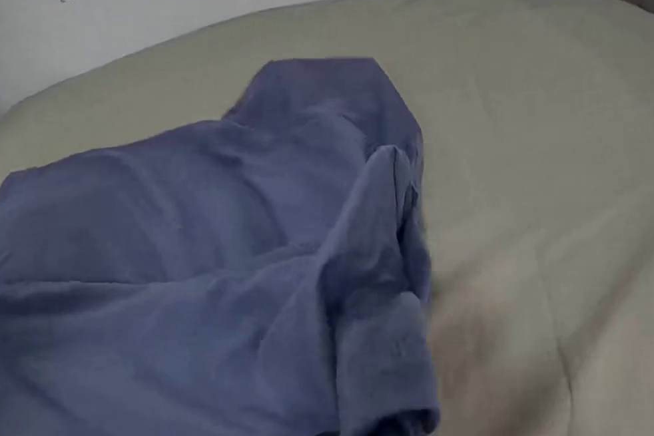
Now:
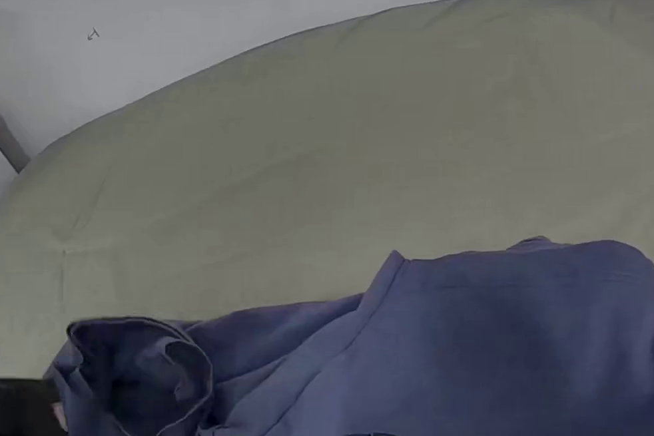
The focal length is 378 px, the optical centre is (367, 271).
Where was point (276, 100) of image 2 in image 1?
[218, 78]
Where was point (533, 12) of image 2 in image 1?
[503, 10]
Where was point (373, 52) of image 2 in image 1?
[324, 37]
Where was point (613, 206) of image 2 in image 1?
[511, 215]
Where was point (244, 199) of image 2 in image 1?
hidden
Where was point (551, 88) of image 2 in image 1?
[485, 86]
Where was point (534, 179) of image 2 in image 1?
[433, 179]
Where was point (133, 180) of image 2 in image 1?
[76, 149]
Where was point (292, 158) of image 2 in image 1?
hidden
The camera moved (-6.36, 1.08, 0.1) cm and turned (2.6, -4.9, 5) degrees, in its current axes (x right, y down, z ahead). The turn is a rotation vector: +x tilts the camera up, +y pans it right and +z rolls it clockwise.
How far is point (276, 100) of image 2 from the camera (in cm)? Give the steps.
Same point in image 1: (218, 78)
Lens distortion: too large to triangulate
Depth ≈ 50.5 cm
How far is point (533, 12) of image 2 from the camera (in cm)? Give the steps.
Same point in image 1: (503, 10)
Lens distortion: too large to triangulate
Depth ≈ 55.3 cm
